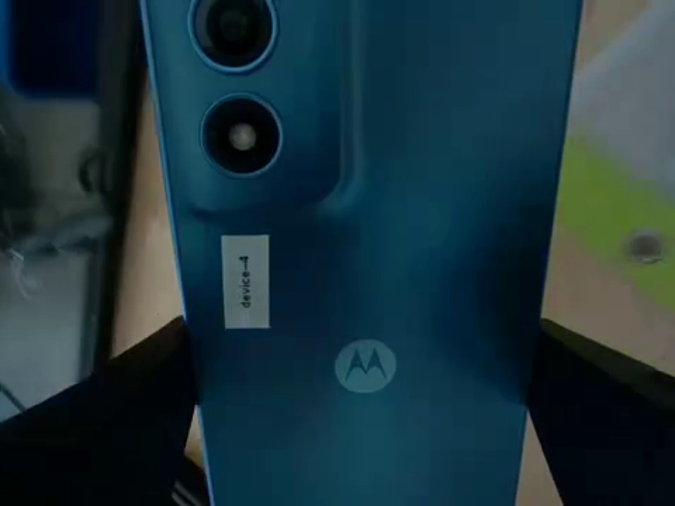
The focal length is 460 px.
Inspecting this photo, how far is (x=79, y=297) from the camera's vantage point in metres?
0.32

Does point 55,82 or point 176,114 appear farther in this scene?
point 55,82

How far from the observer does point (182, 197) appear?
0.257ft

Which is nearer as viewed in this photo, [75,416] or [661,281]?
[75,416]

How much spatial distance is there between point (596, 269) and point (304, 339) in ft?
0.47

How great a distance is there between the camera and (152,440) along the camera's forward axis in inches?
2.94

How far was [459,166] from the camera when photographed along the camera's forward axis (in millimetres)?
81

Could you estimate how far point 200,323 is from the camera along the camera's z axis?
0.279 ft

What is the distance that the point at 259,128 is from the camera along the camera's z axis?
76 millimetres

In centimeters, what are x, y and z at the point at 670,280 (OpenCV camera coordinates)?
(12.0, 1.0, 17.5)

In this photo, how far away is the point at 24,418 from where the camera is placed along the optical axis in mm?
58

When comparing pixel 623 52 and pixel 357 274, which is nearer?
pixel 357 274

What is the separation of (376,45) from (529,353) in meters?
0.06

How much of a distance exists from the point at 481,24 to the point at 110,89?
0.25 m

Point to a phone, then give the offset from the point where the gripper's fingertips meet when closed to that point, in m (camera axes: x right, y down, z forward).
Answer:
(364, 253), offset (0.005, -0.020, -0.026)

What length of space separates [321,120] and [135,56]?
236 millimetres

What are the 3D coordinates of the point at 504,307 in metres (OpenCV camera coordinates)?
(0.031, 0.010, 0.089)

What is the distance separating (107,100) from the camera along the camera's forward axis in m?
0.26
